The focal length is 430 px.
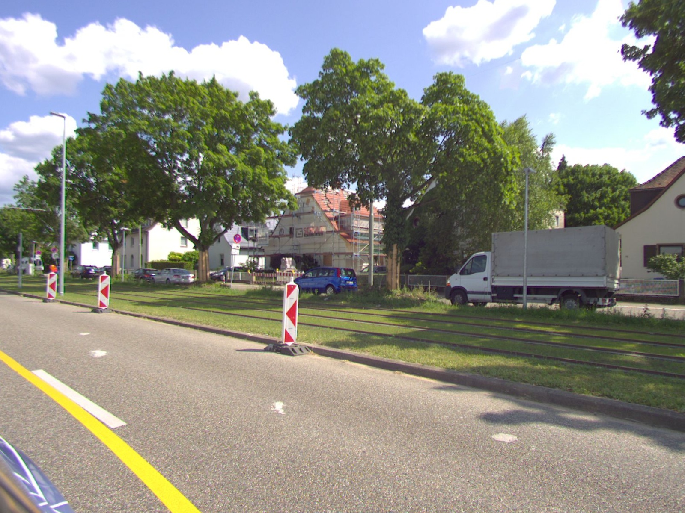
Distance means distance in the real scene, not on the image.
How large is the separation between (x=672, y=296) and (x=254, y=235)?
4616 cm

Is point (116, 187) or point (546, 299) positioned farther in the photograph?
point (116, 187)

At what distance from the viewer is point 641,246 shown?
2354cm

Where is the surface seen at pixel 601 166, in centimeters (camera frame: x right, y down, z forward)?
(2511, -848, 4015)

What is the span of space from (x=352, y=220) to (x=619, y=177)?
85.8 feet

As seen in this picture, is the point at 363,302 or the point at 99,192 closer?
the point at 363,302

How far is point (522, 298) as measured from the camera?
49.2 ft

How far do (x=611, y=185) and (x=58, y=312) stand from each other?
4401 cm

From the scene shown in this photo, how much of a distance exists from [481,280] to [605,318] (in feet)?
15.9

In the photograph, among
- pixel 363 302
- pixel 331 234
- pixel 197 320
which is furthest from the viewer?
pixel 331 234

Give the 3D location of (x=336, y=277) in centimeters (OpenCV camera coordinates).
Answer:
(-27, 100, 2117)

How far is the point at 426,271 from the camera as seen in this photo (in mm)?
27136

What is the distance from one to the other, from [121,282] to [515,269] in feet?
109

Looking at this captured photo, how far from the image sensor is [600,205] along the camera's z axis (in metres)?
38.5

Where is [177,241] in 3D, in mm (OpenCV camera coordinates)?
(-25443, -2277, 67186)

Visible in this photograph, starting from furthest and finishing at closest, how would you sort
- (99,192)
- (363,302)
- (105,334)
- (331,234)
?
(99,192) → (331,234) → (363,302) → (105,334)

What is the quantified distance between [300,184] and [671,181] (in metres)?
30.3

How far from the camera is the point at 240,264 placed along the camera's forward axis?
177ft

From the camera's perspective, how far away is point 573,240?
13474 mm

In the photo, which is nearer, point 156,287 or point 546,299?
point 546,299

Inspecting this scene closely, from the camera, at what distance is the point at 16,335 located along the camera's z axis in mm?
9088

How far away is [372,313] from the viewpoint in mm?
14255

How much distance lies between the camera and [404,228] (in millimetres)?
18830
